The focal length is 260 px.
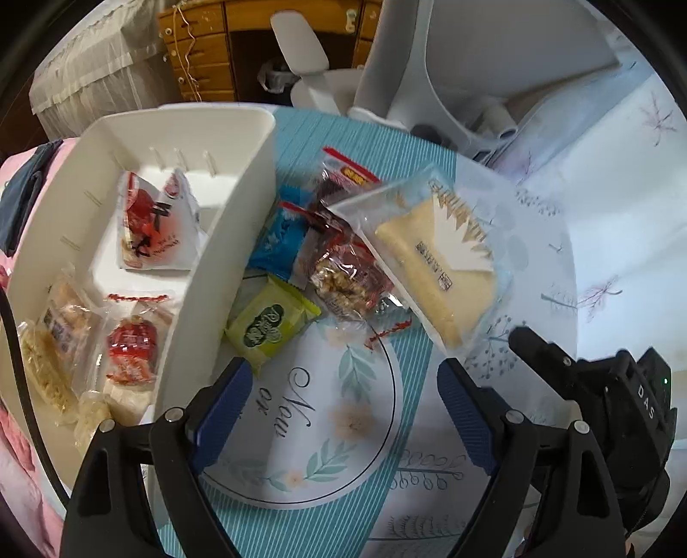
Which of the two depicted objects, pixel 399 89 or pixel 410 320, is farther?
pixel 399 89

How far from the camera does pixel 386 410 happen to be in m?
0.19

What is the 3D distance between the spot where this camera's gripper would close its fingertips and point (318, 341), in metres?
0.07

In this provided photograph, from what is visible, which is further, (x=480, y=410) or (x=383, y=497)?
(x=383, y=497)

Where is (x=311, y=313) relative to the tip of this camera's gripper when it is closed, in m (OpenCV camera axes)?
(-0.022, -0.018, 0.066)

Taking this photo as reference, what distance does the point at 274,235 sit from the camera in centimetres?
19.8

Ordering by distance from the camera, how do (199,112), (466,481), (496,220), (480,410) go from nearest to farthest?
1. (480,410)
2. (199,112)
3. (466,481)
4. (496,220)

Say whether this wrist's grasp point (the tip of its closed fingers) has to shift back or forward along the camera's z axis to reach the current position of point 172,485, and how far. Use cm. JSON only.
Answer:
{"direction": "back", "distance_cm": 8.8}

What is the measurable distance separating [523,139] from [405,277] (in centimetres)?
54.6

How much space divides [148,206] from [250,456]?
211 millimetres

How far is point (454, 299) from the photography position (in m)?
0.17

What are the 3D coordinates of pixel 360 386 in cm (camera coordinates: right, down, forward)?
(1.4, 7.4, 19.5)

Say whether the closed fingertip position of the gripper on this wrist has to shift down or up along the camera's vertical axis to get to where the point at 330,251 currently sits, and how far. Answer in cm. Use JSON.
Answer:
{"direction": "up", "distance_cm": 6.3}

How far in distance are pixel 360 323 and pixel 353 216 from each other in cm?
8.3

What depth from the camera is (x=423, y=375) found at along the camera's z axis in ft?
0.66

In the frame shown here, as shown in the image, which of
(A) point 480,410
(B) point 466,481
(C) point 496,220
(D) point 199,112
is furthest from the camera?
(C) point 496,220

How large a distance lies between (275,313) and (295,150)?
6.87 inches

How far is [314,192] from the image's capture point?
188 millimetres

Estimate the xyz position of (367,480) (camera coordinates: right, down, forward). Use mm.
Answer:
(20, 154, 174)

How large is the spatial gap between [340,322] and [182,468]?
16.4 centimetres

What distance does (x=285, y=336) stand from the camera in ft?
0.61

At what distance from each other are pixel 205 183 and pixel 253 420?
22.4 cm

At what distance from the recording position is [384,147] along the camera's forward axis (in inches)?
10.32

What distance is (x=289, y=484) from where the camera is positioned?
0.17m

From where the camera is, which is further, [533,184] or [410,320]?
[533,184]

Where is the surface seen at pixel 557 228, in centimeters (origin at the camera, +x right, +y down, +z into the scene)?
(30.1, -8.6, 27.1)

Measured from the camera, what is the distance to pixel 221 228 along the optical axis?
0.13 metres
